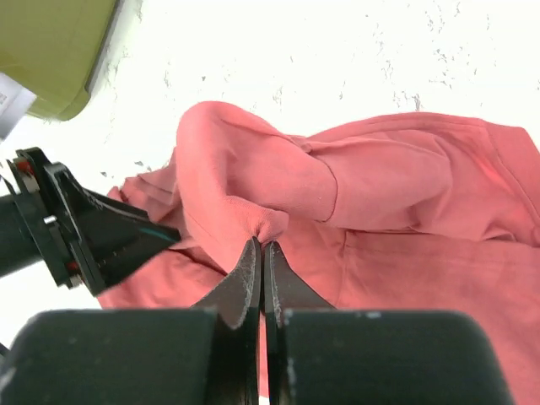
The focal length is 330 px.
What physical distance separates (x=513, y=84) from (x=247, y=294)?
318 millimetres

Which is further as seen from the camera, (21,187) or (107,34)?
(107,34)

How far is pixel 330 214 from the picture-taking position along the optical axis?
0.686ft

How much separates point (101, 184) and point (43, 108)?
0.463 ft

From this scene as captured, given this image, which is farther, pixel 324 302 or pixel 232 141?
pixel 232 141

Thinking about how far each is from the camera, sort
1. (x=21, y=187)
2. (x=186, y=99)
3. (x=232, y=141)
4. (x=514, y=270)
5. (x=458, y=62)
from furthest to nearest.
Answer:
(x=186, y=99) > (x=458, y=62) > (x=514, y=270) > (x=21, y=187) > (x=232, y=141)

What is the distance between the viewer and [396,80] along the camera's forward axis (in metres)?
0.323

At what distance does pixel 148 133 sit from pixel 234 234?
0.333m

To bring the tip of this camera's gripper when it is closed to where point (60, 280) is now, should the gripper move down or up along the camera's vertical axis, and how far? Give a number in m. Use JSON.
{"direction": "down", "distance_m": 0.036}

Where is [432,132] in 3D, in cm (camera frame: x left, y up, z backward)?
(-13.8, 6.0, -27.7)

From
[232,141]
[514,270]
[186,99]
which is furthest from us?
[186,99]

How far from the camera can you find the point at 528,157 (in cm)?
24.8

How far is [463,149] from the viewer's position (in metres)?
0.267

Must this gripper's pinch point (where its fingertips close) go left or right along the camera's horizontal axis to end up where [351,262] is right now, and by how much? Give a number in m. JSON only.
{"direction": "right", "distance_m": 0.076}

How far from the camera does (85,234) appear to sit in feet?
0.784

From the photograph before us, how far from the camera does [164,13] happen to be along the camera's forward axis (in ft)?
1.560

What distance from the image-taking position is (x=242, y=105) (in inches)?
15.34

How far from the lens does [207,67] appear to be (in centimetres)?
42.3

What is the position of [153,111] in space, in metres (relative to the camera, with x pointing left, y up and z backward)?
(0.156, 0.124, -0.445)

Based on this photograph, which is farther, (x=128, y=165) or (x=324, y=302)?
(x=128, y=165)

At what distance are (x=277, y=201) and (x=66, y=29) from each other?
446 mm

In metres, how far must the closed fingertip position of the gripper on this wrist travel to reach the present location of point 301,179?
0.057

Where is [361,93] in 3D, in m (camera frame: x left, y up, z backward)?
(-0.095, 0.112, -0.334)

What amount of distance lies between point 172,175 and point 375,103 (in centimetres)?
22.6

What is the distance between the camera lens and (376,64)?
13.15 inches

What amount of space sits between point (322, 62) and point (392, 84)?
8.1 centimetres

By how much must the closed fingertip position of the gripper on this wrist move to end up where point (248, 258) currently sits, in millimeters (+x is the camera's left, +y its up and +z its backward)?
(5, 1, 30)
